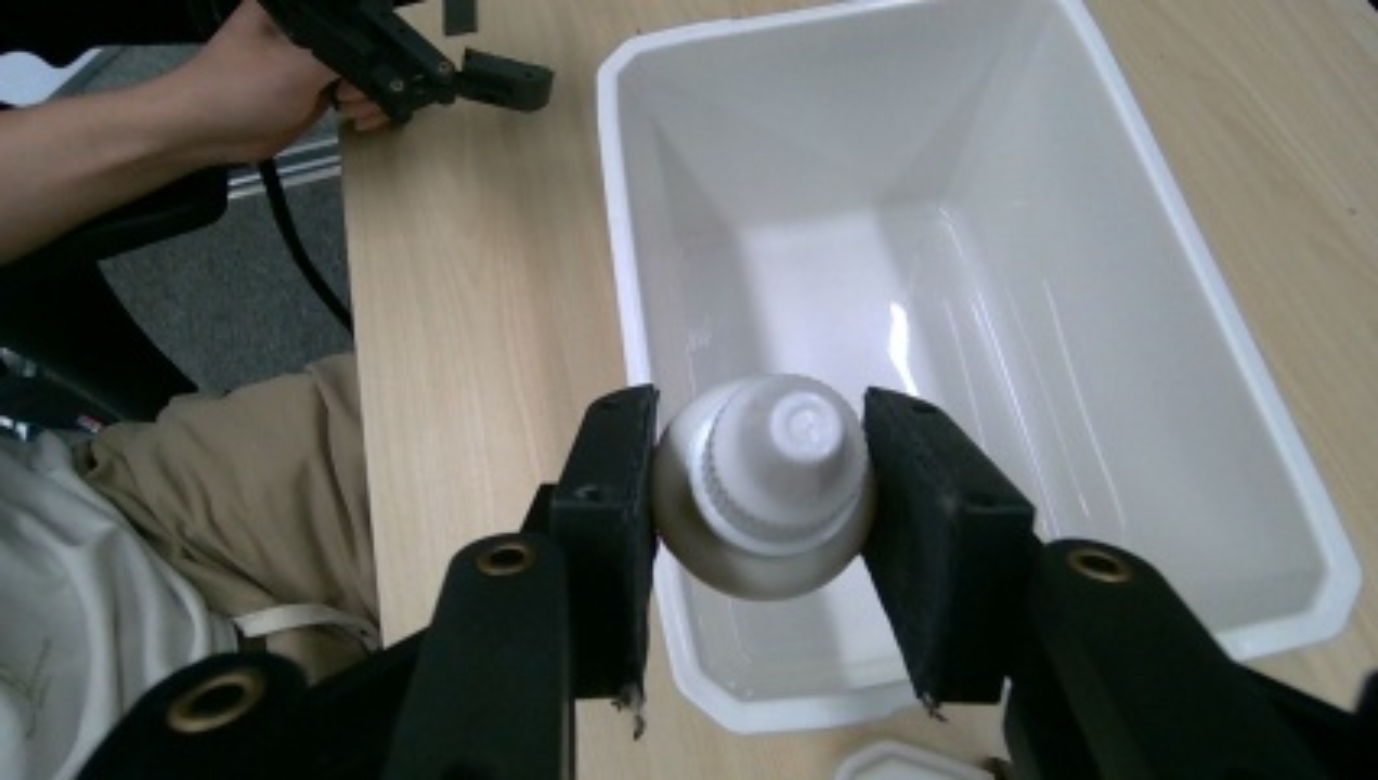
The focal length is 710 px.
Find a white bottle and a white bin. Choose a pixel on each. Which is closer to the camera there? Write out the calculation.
White bottle: at (762, 489), depth ≈ 8.3 cm
White bin: at (901, 219), depth ≈ 36.7 cm
Depths: 8.3 < 36.7
Answer: white bottle
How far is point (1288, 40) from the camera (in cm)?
39.5
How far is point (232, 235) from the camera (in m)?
1.192
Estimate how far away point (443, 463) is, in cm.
34.4
